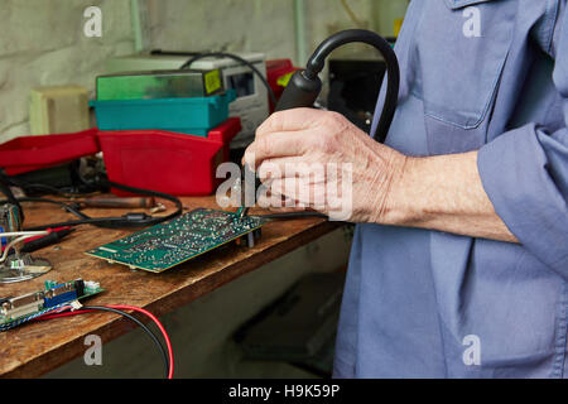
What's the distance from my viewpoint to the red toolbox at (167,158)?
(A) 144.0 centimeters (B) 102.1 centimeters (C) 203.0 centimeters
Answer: B
